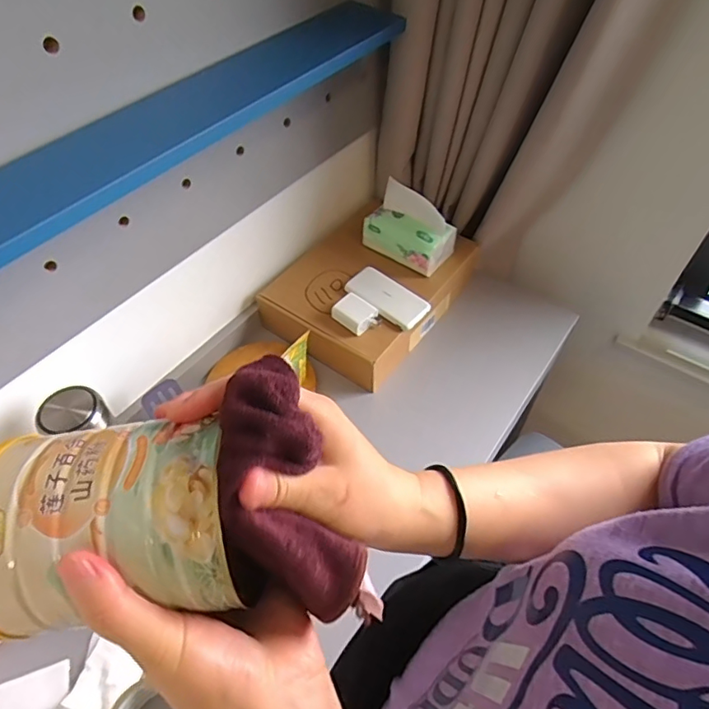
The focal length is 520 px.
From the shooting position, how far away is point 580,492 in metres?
0.349

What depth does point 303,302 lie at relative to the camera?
2.974 ft

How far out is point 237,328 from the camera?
958mm

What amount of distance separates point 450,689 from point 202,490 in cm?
19.9

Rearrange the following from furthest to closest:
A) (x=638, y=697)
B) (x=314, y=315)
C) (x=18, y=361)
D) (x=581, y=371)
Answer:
1. (x=581, y=371)
2. (x=314, y=315)
3. (x=18, y=361)
4. (x=638, y=697)

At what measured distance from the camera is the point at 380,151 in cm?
102.3

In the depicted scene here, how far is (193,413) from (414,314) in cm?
65.1

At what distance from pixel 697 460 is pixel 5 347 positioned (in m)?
0.676

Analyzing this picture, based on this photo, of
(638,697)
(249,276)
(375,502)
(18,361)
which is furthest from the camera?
(249,276)

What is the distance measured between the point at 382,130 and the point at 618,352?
2.214 feet

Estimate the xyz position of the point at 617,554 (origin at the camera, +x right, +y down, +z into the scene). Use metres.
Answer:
(0.125, 0.095, 0.254)

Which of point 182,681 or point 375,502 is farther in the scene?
point 375,502

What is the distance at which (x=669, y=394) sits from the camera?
3.702ft

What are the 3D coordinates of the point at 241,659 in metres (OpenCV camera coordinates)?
(-0.052, 0.139, 0.242)

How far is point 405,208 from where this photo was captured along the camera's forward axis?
3.057 ft

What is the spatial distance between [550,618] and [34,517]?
0.800 ft

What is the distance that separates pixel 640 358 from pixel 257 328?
798 millimetres

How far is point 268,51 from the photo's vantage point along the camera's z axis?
2.083ft

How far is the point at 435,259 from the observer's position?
0.923 meters

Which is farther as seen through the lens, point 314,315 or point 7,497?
point 314,315

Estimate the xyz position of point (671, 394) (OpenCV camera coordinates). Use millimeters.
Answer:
(677, 83, 1127)

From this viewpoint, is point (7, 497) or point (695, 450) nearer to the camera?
point (7, 497)

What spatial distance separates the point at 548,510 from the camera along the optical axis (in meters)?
0.339
